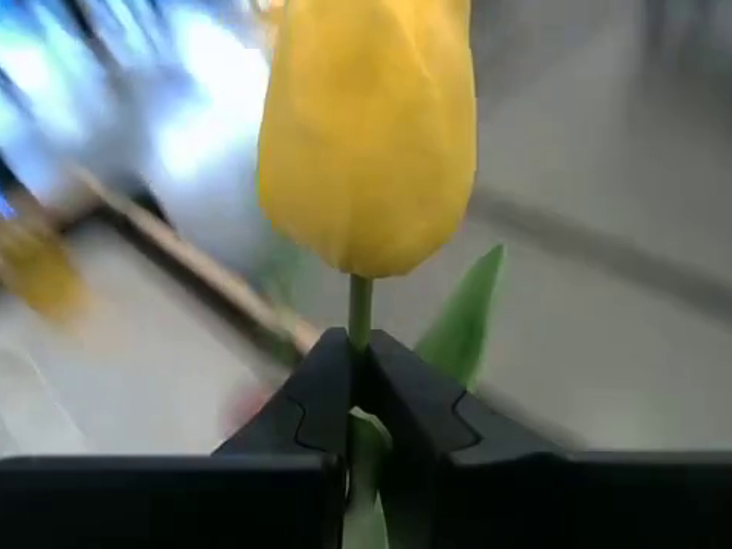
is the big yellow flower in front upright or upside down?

upright

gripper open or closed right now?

The gripper is closed around the flower's stem.

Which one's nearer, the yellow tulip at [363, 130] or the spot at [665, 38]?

The yellow tulip at [363, 130]

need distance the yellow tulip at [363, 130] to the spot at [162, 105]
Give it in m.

3.22 metres

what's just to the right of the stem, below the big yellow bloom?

a green leaf

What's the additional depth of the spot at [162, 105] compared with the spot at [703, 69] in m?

0.58 metres

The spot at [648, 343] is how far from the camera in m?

1.38 metres

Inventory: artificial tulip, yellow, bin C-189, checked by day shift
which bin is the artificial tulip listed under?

It's listed under bin C-189.

